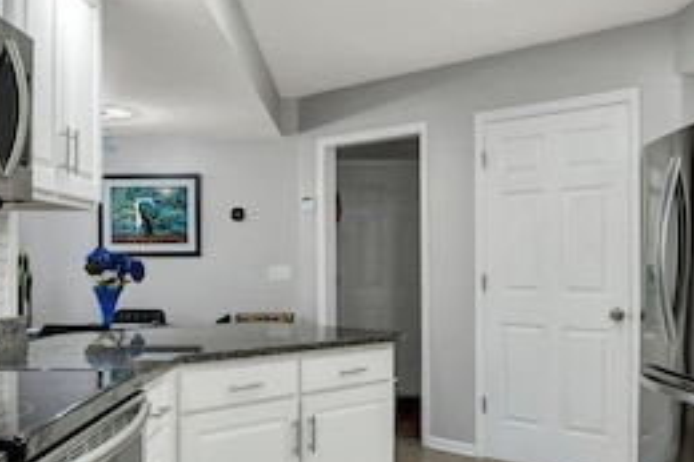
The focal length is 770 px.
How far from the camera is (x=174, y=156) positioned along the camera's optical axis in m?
5.90

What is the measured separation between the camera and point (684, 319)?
10.4 ft

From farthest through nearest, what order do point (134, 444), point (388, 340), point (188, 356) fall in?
point (388, 340) > point (188, 356) > point (134, 444)

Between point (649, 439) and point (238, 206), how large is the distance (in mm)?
3373

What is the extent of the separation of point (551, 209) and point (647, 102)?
73 centimetres

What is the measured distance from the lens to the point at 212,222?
5808 mm

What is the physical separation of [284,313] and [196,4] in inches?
120

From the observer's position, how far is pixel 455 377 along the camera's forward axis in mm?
4727

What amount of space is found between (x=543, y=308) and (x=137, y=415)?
2.97 metres

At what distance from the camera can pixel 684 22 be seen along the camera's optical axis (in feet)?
12.6

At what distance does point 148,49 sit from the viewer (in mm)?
3522

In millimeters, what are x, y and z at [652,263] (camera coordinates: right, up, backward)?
(1376, -153, -3468)

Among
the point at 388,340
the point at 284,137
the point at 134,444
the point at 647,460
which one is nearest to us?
the point at 134,444

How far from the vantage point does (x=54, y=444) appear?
1.29 metres

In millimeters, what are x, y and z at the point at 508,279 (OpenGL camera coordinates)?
(934, -289, -4439)

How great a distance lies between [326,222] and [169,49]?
7.38ft

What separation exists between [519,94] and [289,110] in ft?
6.04

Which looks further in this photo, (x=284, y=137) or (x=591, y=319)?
(x=284, y=137)

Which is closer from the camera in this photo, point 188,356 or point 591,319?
point 188,356

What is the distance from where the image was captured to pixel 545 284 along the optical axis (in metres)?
4.27

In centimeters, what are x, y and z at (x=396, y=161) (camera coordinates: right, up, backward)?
(43, 59, -677)

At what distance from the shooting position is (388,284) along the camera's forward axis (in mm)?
6734

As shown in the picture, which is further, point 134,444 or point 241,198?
point 241,198
